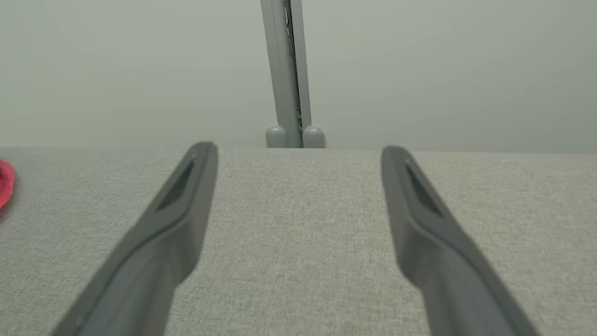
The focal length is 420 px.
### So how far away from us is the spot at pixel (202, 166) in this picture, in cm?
Approximately 9.9cm.

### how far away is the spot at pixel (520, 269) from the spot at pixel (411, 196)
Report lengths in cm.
Approximately 22.1cm.

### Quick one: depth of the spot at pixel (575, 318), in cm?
Approximately 23.4cm.

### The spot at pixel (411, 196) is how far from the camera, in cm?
Approximately 9.0cm.

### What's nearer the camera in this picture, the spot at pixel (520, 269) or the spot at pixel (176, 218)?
The spot at pixel (176, 218).

